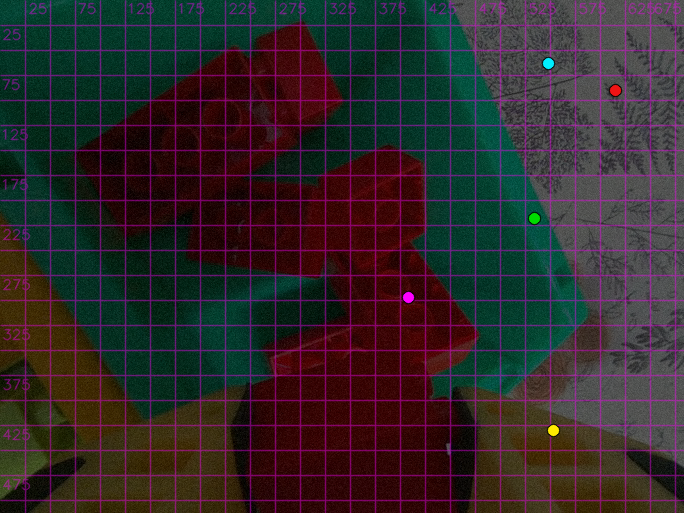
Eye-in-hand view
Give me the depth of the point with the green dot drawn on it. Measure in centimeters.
12.6 cm
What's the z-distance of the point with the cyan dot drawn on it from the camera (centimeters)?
22.6 cm
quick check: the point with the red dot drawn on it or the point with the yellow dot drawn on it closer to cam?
The point with the yellow dot drawn on it
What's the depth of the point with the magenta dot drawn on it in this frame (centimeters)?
14.8 cm
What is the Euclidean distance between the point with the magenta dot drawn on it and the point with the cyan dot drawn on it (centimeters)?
16.9 cm
